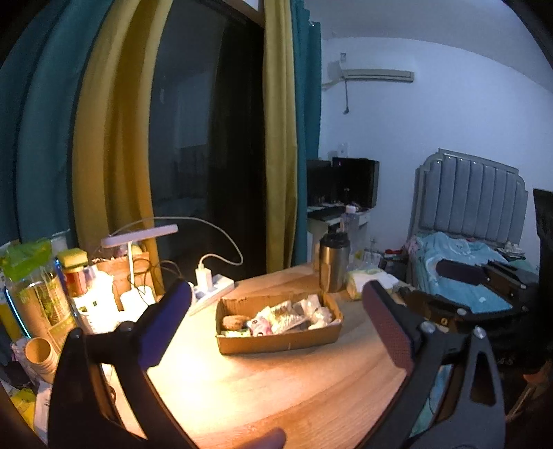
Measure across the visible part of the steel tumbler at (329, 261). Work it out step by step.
Actual size ≈ 8.3 cm
Endpoints: (319, 261), (348, 263)
Size in the image = √((348 - 319)² + (263 - 261)²) = 29 px
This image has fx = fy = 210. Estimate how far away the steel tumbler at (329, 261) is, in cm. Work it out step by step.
Distance from the camera = focal length × actual size / size in the image = 210 × 8.3 / 29 = 60.1 cm
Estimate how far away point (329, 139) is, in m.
2.118
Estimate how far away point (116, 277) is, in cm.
40.5
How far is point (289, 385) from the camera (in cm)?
30.0
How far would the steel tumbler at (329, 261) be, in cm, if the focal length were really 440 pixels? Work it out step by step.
Distance from the camera = focal length × actual size / size in the image = 440 × 8.3 / 29 = 125.9 cm
